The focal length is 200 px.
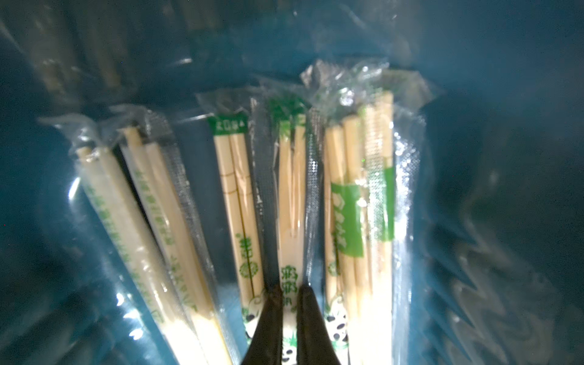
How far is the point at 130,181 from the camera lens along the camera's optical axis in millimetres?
69

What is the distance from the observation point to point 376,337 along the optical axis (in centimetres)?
8.9

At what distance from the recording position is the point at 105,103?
0.204ft

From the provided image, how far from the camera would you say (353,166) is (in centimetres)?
6.5

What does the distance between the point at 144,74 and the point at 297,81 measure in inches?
1.81

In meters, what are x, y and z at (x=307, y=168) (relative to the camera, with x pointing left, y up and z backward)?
(-0.006, 0.004, -0.071)

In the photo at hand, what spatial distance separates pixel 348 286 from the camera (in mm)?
81

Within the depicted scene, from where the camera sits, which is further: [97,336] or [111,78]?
[97,336]

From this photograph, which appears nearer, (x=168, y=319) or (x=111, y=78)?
(x=111, y=78)

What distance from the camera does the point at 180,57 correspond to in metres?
0.060

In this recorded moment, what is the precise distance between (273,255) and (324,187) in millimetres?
34

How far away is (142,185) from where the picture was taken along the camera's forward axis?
0.068 metres

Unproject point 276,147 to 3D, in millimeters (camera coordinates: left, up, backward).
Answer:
(5, 10, -68)

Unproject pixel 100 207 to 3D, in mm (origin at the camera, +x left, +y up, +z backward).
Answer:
(64, -8, -69)

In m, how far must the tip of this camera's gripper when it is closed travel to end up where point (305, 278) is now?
0.015

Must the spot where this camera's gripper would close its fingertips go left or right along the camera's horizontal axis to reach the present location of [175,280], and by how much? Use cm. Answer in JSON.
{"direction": "left", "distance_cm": 4.5}

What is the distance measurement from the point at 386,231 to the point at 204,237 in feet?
0.224

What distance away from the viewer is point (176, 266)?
0.075 m

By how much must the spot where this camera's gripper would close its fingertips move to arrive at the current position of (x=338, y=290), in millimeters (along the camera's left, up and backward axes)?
(-20, 8, 10)

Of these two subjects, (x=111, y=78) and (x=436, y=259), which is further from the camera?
(x=436, y=259)

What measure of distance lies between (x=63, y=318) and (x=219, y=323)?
0.054m

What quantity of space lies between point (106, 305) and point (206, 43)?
0.104 m

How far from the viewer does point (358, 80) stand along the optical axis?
61 mm

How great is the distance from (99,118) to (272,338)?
8.5 cm
